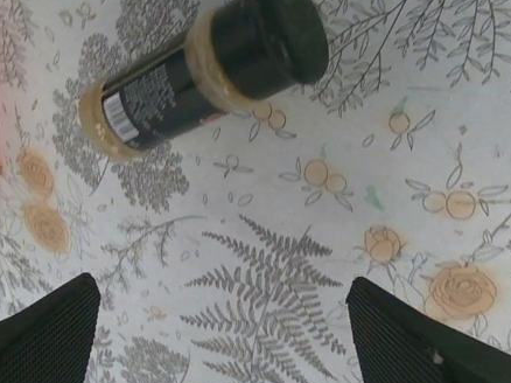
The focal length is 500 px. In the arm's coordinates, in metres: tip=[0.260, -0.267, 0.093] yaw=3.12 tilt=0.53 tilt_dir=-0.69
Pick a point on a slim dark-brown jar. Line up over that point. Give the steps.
Slim dark-brown jar: pixel (252, 49)
Going straight down, the gripper lands at: (317, 159)
Offset right in the picture ~ -0.015 m
Offset up in the picture ~ 0.055 m
Picture right, in the arm's axes = (cos(yaw), sin(yaw)) = (cos(3.12), sin(3.12)) = (-1.000, 0.022)
Picture up, in the arm's axes = (-sin(yaw), cos(yaw)) = (-0.022, -1.000)
Move = offset right * picture right + offset up * picture up = -0.015 * (-1.000, 0.022) + 0.055 * (-0.022, -1.000) = (0.014, -0.055) m
Target = tip + move = (0.260, -0.267) + (0.014, -0.055) = (0.274, -0.322) m
Distance to move = sqrt(0.014**2 + (-0.055)**2) = 0.057 m
Lined up before the move (within 0.02 m)? 0.057 >= 0.02, so no
